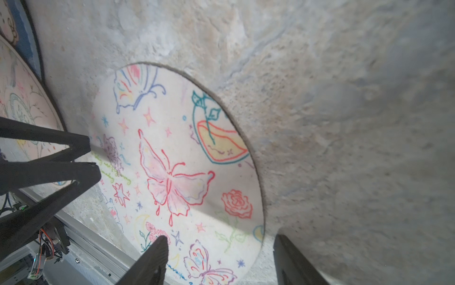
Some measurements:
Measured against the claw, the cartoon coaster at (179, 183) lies left.
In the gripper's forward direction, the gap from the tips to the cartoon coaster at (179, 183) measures 1.2 in.
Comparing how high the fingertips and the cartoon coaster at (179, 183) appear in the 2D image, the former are lower.
